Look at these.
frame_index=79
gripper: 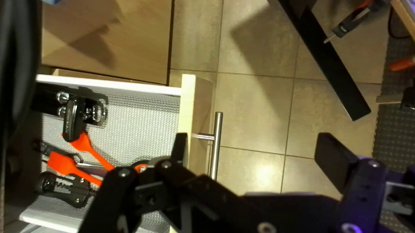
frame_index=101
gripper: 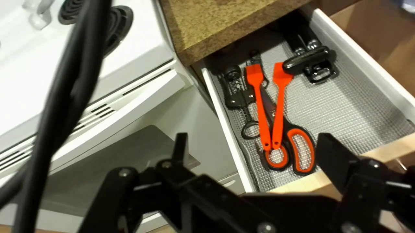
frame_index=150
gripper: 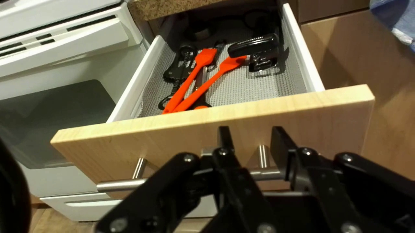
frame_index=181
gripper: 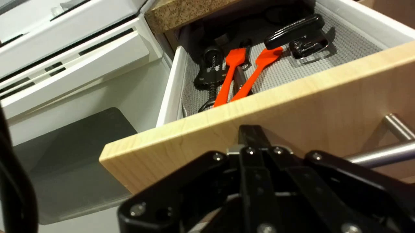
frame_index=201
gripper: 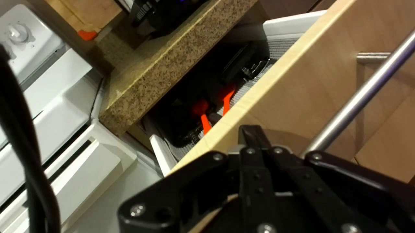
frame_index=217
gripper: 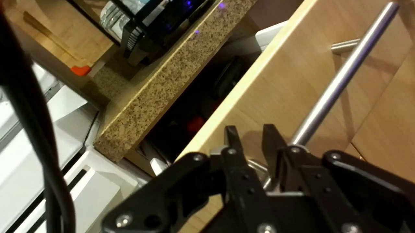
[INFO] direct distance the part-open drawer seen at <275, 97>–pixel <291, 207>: 10.7 centimetres
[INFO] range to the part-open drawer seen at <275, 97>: 18.1 centimetres
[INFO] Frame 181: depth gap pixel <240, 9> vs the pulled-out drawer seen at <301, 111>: 37.4 centimetres
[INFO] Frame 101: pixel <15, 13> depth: 78.7 centimetres
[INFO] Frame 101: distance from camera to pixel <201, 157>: 74.4 centimetres
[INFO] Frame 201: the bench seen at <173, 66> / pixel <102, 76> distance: 54.7 centimetres
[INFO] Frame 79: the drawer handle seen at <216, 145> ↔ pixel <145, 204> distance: 24.6 centimetres
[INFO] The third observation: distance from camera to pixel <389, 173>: 10.6 centimetres
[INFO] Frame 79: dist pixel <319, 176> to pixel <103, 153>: 97.9 centimetres
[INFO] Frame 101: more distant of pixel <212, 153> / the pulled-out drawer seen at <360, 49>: pixel <212, 153>
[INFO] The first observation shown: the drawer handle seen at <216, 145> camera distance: 35.6 centimetres
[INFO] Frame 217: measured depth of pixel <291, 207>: 8.9 centimetres
